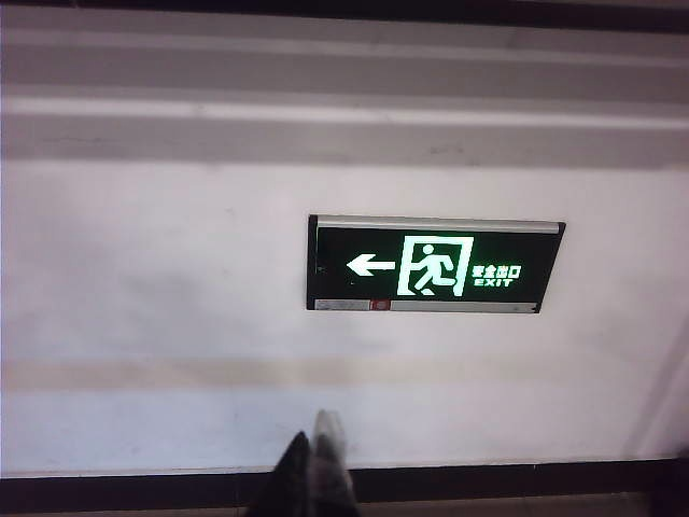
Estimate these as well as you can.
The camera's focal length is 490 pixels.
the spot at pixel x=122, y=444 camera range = 22 inches
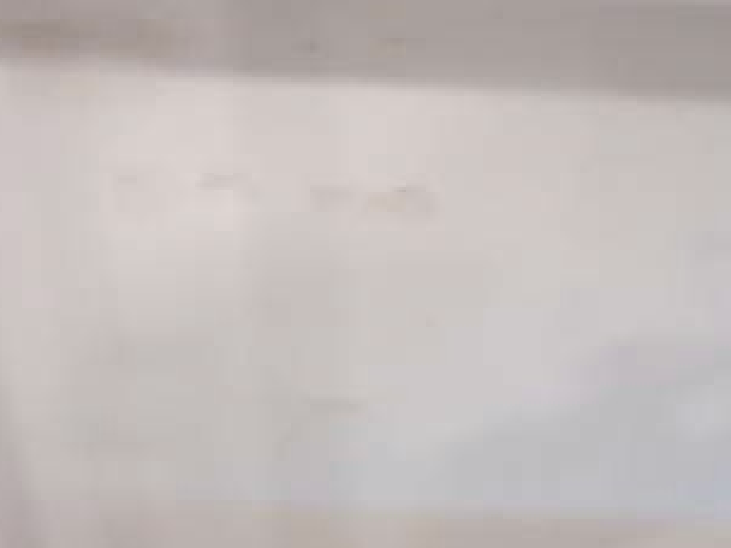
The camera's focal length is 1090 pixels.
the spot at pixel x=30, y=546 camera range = 23 inches
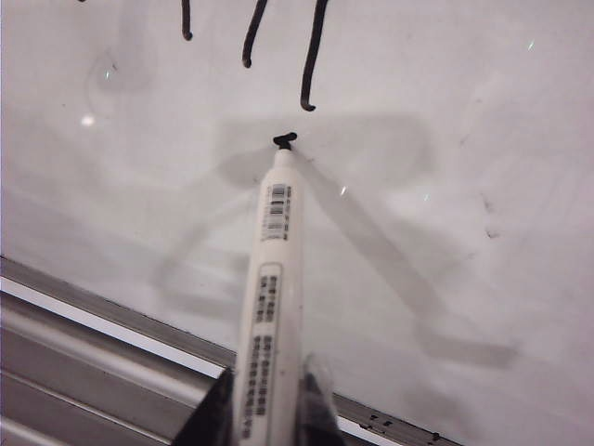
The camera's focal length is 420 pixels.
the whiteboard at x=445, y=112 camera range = 6 inches
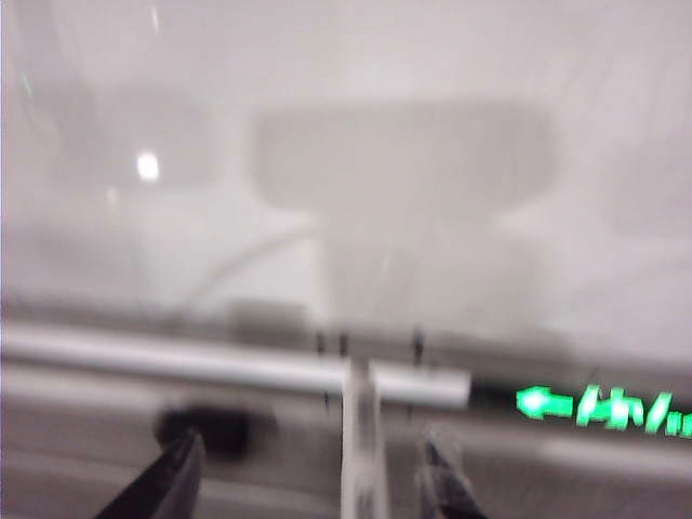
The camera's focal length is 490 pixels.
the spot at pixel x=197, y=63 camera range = 5 inches
